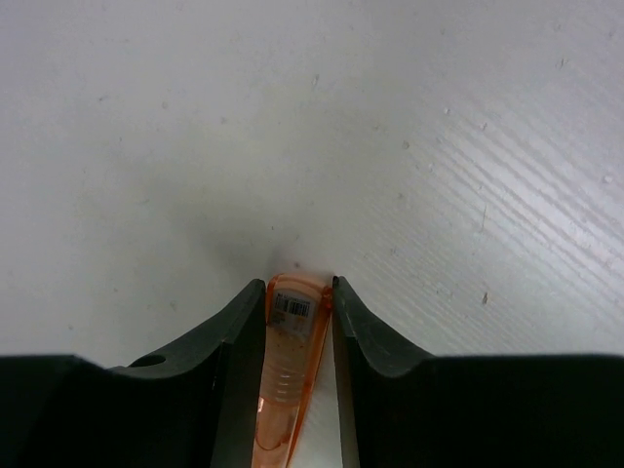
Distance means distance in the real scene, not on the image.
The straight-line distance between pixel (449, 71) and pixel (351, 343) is 11.1 centimetres.
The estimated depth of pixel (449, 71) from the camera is 14.2 centimetres.
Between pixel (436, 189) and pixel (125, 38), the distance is 14.1 centimetres.
